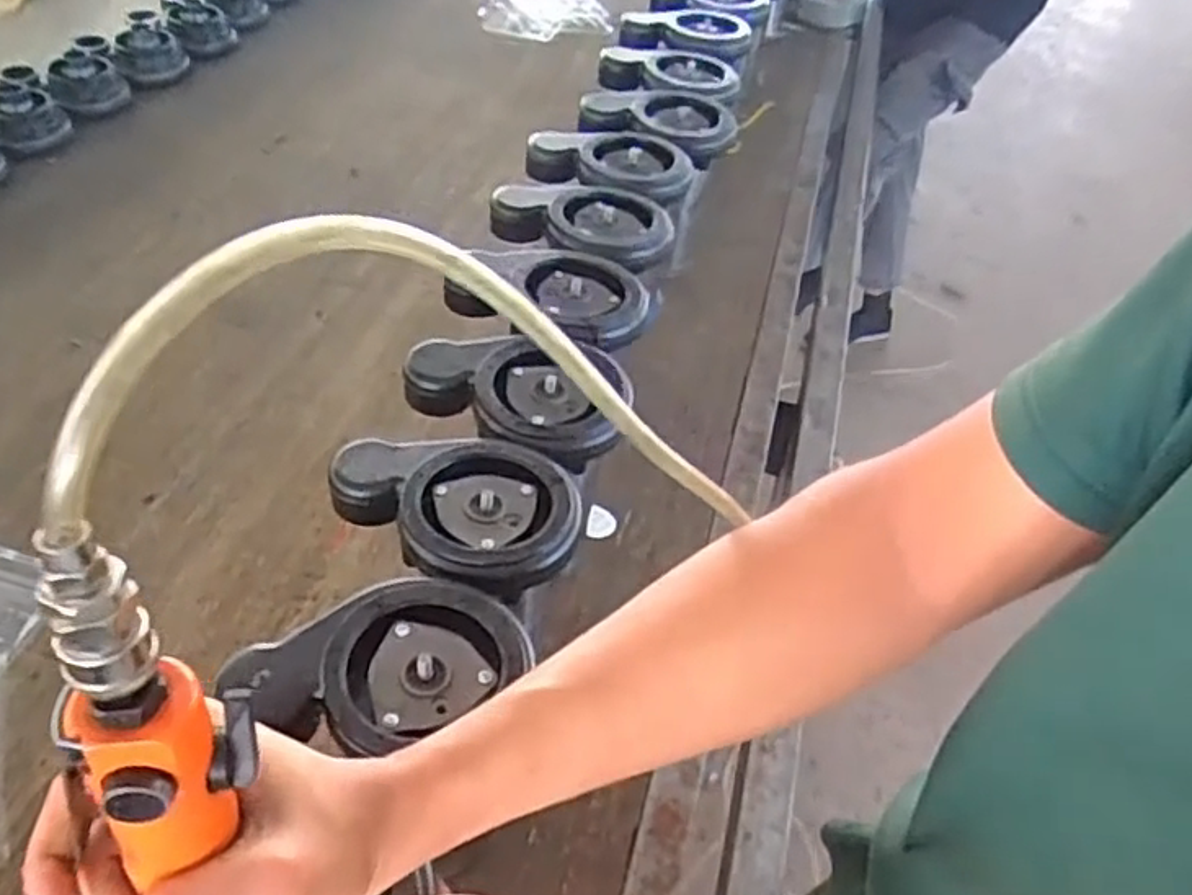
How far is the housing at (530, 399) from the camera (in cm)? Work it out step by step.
Edges: (405, 363), (618, 436)
Actual size ~ 16.8 cm
Size in the image = sqrt((618 - 405)**2 + (436 - 363)**2) = 225 px
Focal length ~ 930 px
Depth = focal length * actual size / size in the image = 930 * 16.8 / 225 = 69.4 cm
